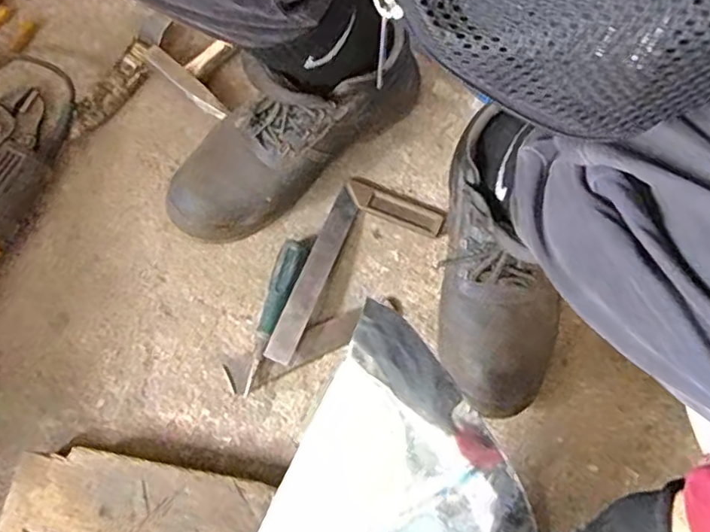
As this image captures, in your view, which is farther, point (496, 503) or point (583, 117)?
point (496, 503)

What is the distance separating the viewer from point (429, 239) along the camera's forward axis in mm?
631

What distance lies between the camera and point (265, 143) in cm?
56.1

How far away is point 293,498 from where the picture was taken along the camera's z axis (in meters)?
0.406

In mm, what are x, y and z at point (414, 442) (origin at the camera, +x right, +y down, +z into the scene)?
(42, 125, 420)

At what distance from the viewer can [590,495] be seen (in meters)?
0.568

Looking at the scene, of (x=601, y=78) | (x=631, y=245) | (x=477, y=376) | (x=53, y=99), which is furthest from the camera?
(x=53, y=99)

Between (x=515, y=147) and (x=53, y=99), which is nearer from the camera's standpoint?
(x=515, y=147)

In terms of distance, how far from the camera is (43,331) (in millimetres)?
588

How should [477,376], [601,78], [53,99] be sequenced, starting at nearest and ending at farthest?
[601,78] < [477,376] < [53,99]

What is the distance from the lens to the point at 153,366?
1.912 ft

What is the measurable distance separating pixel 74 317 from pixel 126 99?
9.84 inches

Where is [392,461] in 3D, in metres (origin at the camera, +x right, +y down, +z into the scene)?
(0.026, 0.138, 0.418)

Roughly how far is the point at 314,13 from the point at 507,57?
30.0 centimetres

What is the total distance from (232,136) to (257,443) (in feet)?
0.984

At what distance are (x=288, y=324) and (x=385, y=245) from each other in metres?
0.136

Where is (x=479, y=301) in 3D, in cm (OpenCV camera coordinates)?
(11.3, 3.2, 54.0)

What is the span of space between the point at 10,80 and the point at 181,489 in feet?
1.614

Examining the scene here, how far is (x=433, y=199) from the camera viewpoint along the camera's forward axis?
0.644 meters

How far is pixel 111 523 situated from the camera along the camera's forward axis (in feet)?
1.670

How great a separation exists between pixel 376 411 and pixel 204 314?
0.252m

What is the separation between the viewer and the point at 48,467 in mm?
520
